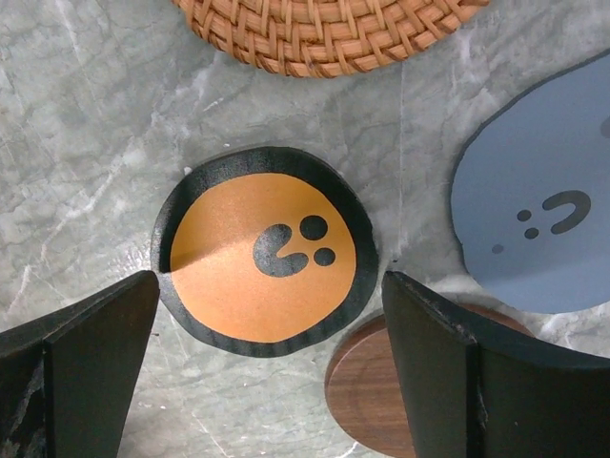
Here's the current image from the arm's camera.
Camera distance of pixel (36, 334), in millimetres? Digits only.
85
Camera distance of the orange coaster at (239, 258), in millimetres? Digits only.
151
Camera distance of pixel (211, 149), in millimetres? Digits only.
133
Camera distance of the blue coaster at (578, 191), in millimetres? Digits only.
132
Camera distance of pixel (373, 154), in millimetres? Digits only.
131
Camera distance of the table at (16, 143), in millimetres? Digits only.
135
